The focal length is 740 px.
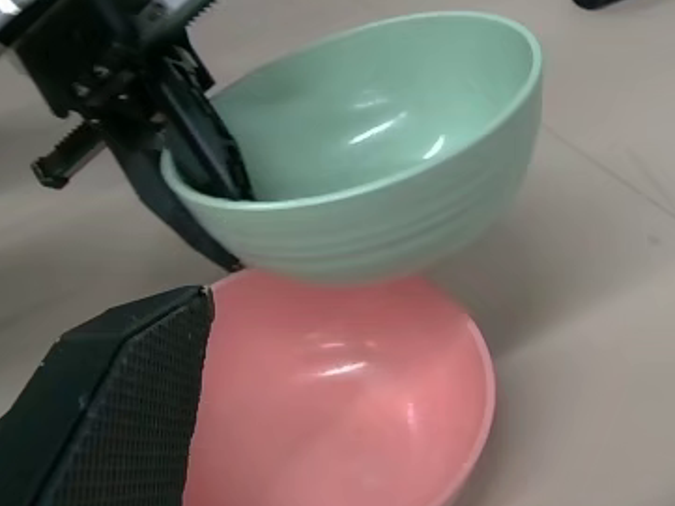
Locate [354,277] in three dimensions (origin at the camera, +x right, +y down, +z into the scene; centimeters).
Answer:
(0.6, 0.8, 25.4)

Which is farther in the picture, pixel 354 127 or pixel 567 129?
pixel 567 129

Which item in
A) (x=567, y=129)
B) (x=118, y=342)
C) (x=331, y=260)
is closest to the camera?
(x=118, y=342)

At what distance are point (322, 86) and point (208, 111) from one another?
0.208 feet

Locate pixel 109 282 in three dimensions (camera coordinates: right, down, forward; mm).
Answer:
(-115, 15, 386)

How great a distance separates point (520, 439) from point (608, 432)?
36 millimetres

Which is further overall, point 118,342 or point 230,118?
point 230,118

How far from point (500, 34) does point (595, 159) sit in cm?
18.0

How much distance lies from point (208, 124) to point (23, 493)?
22.4cm

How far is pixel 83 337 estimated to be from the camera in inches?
3.13

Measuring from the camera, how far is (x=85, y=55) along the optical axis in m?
0.260

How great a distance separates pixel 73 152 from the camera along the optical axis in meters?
0.305

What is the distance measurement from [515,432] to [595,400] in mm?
39

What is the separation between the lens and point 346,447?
0.990 feet

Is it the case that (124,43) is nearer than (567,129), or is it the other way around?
(124,43)

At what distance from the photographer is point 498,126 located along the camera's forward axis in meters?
0.222

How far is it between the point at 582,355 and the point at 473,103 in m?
0.123

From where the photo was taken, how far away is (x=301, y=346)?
0.315m

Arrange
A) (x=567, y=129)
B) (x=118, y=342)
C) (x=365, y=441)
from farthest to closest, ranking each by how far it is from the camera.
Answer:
1. (x=567, y=129)
2. (x=365, y=441)
3. (x=118, y=342)

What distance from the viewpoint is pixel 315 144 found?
0.324m

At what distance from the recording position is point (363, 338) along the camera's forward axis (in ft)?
1.050

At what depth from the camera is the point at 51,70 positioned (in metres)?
0.262

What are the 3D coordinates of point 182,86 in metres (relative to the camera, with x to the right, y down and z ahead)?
(-0.056, -0.061, 0.271)
